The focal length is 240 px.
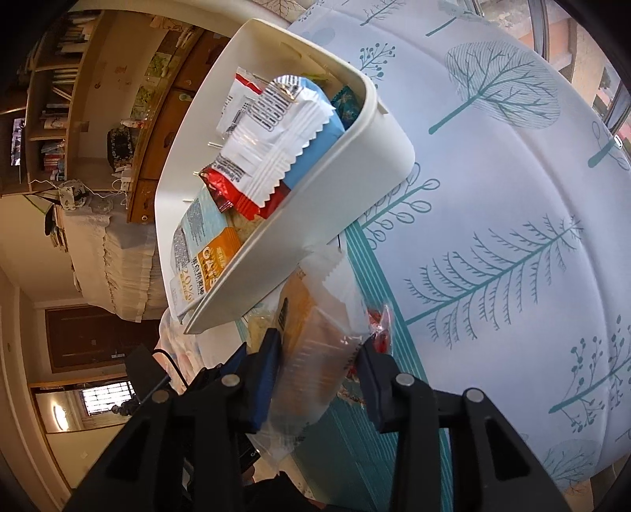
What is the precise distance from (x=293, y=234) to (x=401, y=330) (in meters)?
0.106

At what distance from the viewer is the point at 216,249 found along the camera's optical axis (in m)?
0.201

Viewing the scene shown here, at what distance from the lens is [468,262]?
136mm

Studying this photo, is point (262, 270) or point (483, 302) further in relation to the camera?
point (262, 270)

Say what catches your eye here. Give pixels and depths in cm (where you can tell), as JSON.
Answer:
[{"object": "white wrapper", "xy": [276, 146], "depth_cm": 8.2}, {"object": "tree-print tablecloth", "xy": [493, 197], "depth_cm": 12.0}, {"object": "white bin", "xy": [327, 205], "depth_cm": 13.8}, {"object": "clear-wrapped snack pack", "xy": [312, 339]}, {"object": "red packet", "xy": [221, 189], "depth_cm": 9.6}, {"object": "oat box", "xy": [201, 252], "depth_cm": 21.1}]

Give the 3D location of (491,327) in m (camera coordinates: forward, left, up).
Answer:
(0.126, -0.116, -0.037)

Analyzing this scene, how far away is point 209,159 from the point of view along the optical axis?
31.7 centimetres

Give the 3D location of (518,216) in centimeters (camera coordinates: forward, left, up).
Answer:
(11.0, -12.7, 3.5)

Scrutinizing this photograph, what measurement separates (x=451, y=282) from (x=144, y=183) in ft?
4.162

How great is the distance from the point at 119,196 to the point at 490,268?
1.680m

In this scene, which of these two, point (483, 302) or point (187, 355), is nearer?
point (483, 302)

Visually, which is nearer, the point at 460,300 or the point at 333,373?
the point at 333,373

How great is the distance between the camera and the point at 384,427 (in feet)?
0.204

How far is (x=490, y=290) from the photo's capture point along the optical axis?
0.414 ft

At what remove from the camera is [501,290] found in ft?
0.398

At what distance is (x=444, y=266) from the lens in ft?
0.485

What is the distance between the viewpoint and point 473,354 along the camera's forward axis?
0.439ft

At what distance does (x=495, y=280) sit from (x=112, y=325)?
317.4cm
